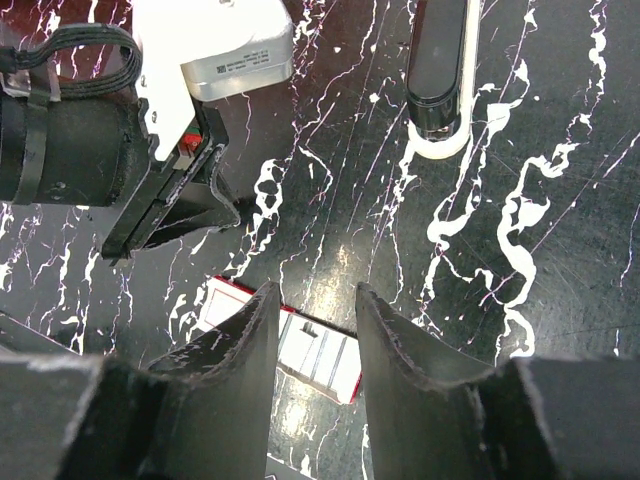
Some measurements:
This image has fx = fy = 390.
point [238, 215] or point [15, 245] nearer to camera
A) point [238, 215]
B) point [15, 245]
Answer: A
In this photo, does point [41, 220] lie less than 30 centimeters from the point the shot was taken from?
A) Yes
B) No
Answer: B
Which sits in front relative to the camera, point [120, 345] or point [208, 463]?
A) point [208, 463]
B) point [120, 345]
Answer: A
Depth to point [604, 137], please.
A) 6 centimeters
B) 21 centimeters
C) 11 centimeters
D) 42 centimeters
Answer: B
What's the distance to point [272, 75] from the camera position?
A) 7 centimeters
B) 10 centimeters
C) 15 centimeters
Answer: C
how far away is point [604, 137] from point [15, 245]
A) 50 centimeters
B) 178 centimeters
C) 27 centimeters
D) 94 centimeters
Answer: A
